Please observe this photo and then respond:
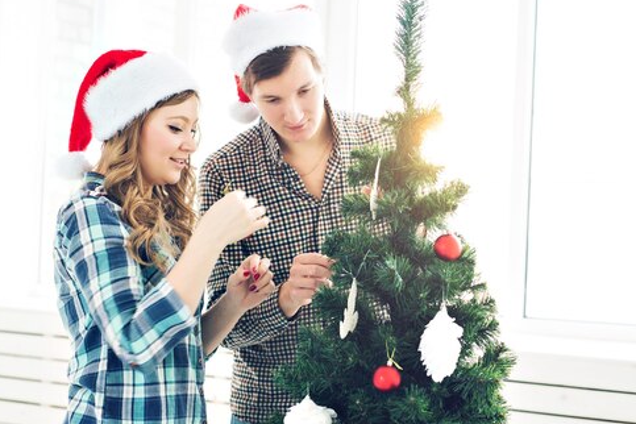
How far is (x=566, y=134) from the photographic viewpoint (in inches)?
104

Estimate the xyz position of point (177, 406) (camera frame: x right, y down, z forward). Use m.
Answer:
(-0.24, 0.33, 1.45)

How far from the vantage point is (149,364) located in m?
1.34

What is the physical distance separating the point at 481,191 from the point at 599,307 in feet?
1.65

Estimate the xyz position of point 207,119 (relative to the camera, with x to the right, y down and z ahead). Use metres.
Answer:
(-0.41, -0.34, 3.17)

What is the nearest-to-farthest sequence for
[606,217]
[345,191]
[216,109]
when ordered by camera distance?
[345,191] < [606,217] < [216,109]

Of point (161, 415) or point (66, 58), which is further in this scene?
point (66, 58)

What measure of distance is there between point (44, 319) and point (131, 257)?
1.77m

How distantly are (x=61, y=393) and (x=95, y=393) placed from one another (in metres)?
1.69

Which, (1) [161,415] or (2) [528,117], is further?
(2) [528,117]

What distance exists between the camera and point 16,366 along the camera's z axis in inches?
119

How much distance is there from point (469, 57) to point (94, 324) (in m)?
1.71

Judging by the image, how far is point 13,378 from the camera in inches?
120

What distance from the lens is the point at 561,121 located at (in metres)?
2.63

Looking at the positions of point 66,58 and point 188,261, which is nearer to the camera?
point 188,261

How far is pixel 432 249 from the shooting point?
4.23 feet

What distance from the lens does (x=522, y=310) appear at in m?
2.62

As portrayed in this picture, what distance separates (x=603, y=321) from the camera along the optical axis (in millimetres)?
2540

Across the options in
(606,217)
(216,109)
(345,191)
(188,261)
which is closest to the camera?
(188,261)

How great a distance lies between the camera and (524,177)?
261cm

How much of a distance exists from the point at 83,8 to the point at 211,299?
86.1 inches

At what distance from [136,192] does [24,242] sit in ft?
7.38

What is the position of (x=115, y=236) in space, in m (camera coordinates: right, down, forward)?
(-0.32, 0.04, 1.38)
